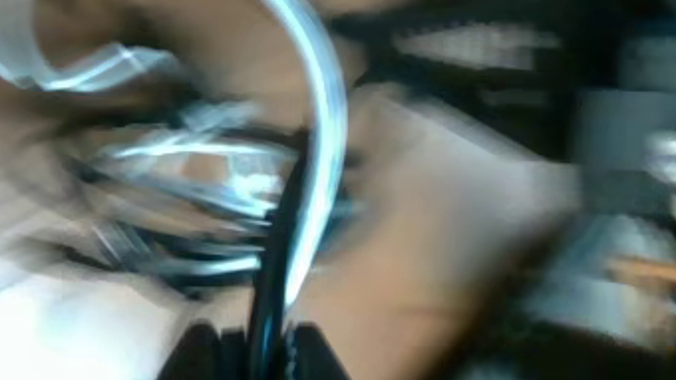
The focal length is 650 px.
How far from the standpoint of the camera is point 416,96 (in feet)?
0.757

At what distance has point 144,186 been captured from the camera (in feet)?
0.874

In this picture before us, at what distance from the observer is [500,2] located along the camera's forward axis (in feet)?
0.655

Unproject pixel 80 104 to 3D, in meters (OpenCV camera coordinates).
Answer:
(-0.101, -0.033, 0.241)

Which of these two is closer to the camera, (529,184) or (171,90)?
(171,90)

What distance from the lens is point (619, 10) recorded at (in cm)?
19.2

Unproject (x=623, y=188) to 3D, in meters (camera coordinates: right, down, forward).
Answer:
(0.081, -0.001, 0.197)

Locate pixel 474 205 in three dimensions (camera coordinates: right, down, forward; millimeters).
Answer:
(85, 9, 428)

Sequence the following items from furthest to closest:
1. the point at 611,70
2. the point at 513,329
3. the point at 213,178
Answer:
the point at 513,329 → the point at 213,178 → the point at 611,70

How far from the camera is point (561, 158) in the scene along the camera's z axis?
0.679 ft

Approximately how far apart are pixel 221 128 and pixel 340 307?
0.404ft

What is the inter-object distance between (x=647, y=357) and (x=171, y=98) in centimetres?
29.5

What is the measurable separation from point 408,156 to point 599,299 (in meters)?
0.202

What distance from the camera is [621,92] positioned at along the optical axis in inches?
7.64

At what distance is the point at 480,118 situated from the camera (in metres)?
0.222

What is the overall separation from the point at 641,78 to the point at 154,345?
0.694 ft

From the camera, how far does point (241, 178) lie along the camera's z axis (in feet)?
0.994

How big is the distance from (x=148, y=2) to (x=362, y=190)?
0.156 meters

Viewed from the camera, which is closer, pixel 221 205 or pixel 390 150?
pixel 221 205

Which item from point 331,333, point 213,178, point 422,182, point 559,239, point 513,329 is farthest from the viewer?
point 559,239

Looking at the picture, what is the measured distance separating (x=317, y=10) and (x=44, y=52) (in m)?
0.140

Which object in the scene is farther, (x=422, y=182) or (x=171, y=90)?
(x=422, y=182)

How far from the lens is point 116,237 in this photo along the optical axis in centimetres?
26.0
